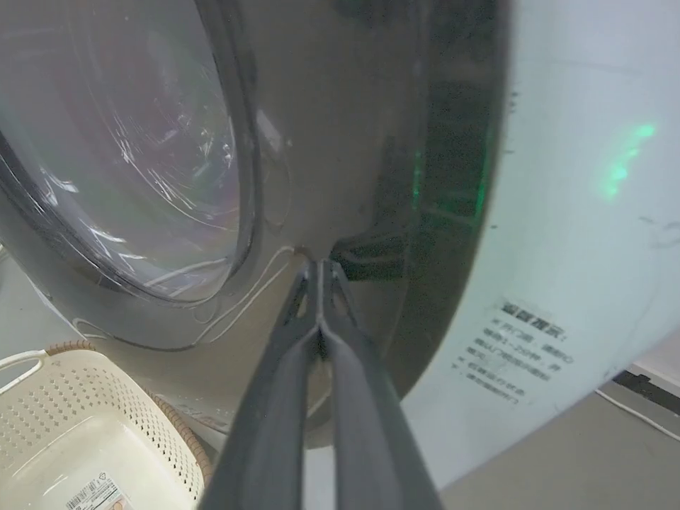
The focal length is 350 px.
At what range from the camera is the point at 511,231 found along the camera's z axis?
11.0 centimetres

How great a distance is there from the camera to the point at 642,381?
0.693 meters

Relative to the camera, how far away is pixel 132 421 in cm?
48.3

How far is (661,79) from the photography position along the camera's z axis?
0.250 feet

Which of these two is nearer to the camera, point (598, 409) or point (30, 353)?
point (30, 353)

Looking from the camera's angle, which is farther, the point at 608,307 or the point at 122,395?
the point at 122,395

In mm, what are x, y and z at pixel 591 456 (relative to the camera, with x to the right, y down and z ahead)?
(436, 349, 614)

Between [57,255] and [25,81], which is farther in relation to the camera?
[57,255]

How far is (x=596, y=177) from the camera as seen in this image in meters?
0.092

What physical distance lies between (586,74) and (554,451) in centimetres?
71.8

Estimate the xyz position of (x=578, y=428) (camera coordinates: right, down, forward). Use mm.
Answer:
(433, 316, 648)

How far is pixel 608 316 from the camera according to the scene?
0.109m

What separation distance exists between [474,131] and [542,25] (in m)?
0.027

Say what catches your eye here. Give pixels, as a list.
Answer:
- washing machine door (316, 142)

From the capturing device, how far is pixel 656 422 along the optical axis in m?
0.678

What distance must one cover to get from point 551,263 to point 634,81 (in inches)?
2.02

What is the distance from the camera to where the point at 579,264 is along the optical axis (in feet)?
0.346

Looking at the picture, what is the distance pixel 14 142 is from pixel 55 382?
31.8 centimetres
